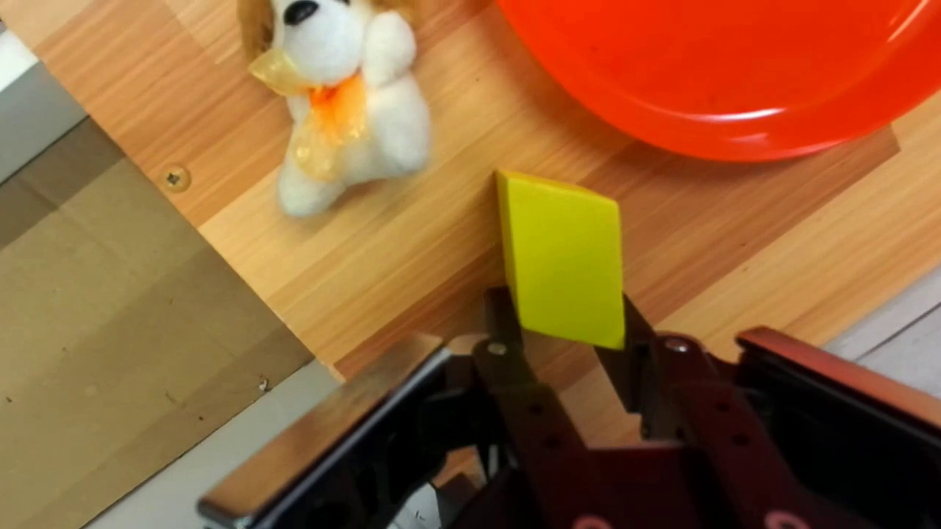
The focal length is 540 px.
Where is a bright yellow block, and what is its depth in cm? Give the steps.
Location: (566, 258)
Edges: (557, 182), (564, 339)
Apparent size = √((564 - 557)² + (339 - 182)²) = 157 px
Real size ≈ 4.2 cm
Distance from the camera = focal length × real size / apparent size = 540 × 4.2 / 157 = 14.4 cm
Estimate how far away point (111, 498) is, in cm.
28.4
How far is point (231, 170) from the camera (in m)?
0.157
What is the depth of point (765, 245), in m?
0.186
